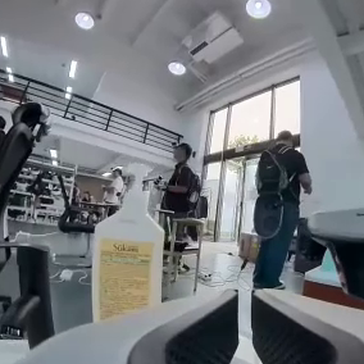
How far away from the viewer does the bottle at 128,263 sit?
Roughly 0.26 m.
What's the range from the camera to the surface at 122,40?
It's about 5.83 m away.
is the surface at 149,241 further away than 0.1 m from cam
yes
please estimate depth for the surface at 113,121
6.06 m from the camera.
Could you work out the distance between the surface at 343,67 and the bottle at 128,263?
Just about 2.42 m.
Tell me how far into the scene the surface at 267,59 sits, measured from the camera.
4.16 m or so.
From the surface at 305,93, how far is the surface at 122,40?
About 5.89 m, straight-line.
If you stretched a string from the surface at 113,121 straight to the surface at 149,241, how long would it be?
About 6.46 m apart.
